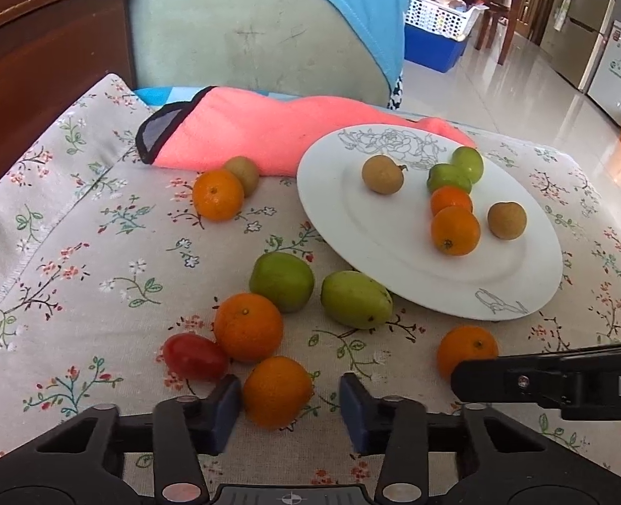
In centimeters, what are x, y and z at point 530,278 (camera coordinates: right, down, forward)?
(14.7, 1.4, 22.1)

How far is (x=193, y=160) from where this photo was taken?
26.1 cm

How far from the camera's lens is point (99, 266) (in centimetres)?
20.3

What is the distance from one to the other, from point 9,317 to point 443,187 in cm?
29.6

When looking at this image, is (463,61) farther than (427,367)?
Yes

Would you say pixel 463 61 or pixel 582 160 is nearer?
pixel 582 160

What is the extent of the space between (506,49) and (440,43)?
2.976 ft

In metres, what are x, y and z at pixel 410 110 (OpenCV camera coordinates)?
(0.343, -0.493, 1.205)

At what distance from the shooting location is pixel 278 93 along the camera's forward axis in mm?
422

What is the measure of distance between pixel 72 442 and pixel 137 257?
0.511ft

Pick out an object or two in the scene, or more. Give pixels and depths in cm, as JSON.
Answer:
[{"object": "red tomato", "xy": [195, 357], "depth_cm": 15.5}, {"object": "pink cloth", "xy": [252, 134], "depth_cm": 27.7}]

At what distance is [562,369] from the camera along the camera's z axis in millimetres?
92

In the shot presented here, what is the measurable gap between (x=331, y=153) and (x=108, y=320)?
196mm

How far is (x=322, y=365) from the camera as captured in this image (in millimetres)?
178

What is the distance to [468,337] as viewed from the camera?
0.551 feet

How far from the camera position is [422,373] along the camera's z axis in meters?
0.179

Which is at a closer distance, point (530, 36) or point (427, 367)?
point (427, 367)

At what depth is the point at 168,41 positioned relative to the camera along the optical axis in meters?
0.378
